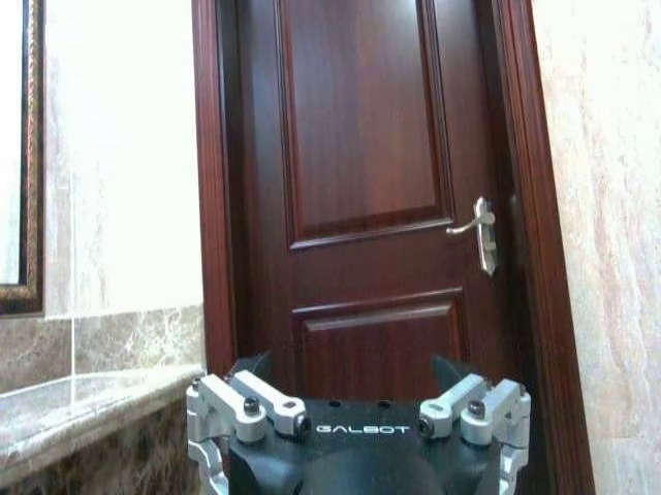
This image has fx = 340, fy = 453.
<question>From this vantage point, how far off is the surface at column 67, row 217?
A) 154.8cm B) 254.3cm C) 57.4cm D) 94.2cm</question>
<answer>D</answer>
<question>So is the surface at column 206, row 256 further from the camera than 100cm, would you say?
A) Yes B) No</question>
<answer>B</answer>
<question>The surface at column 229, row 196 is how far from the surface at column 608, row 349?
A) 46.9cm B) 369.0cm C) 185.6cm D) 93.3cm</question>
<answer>D</answer>
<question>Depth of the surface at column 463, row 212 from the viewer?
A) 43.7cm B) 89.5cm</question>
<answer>B</answer>
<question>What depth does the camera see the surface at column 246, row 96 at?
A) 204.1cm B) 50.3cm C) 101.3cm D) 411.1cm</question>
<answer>C</answer>
